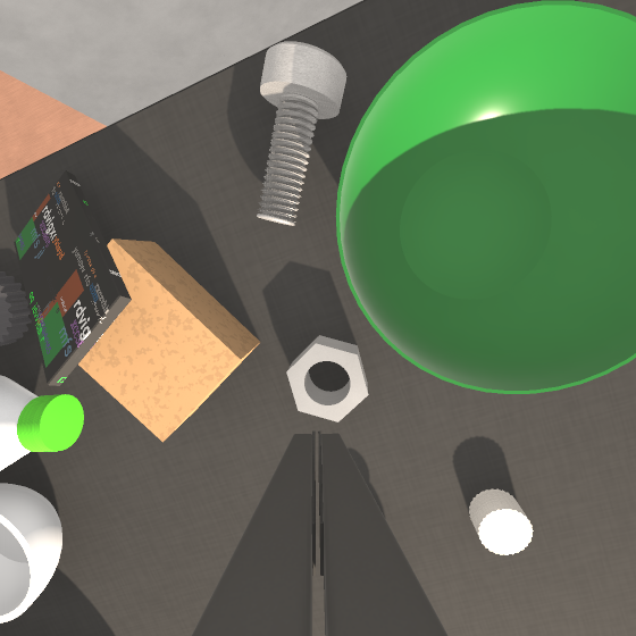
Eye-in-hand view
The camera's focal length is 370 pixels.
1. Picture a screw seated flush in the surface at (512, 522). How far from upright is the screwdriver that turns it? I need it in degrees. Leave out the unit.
0
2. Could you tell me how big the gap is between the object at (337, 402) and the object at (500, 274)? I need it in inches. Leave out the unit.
1.1
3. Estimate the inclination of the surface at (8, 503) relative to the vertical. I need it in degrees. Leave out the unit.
5
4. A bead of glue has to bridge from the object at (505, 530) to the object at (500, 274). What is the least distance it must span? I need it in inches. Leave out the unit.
3.4
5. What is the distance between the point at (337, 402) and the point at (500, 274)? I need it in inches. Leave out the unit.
4.2
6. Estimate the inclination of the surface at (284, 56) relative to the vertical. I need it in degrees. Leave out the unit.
71
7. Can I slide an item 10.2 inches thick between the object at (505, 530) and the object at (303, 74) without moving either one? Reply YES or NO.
NO
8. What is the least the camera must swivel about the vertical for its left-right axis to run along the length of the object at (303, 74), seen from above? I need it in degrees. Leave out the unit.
77
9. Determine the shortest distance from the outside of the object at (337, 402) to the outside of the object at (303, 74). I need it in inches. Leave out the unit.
2.4
